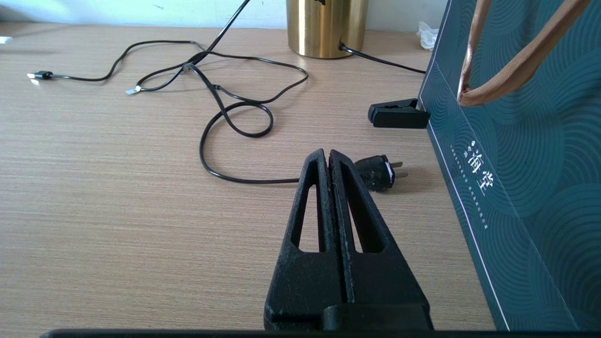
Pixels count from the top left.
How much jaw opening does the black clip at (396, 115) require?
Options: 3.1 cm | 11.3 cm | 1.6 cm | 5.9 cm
3.1 cm
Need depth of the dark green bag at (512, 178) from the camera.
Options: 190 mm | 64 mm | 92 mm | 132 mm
190 mm
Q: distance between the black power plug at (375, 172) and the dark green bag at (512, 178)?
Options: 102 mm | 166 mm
102 mm
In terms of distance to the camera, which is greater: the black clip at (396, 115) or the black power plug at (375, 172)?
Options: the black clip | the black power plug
the black clip
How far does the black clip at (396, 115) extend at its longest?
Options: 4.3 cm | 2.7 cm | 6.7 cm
6.7 cm
